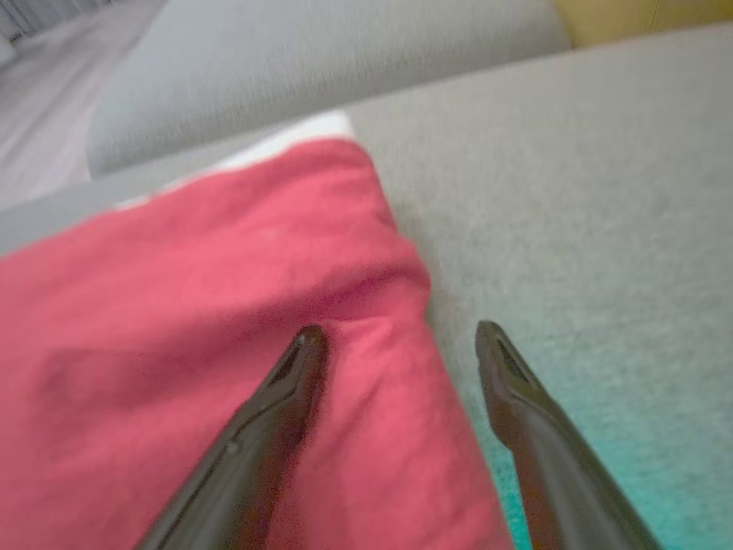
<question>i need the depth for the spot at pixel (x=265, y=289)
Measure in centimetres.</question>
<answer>9.9 centimetres</answer>
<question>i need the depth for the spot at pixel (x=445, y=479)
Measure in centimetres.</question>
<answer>7.5 centimetres</answer>
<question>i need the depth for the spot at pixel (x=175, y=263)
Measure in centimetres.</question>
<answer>11.1 centimetres</answer>
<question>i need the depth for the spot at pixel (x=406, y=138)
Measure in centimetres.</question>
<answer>20.4 centimetres</answer>
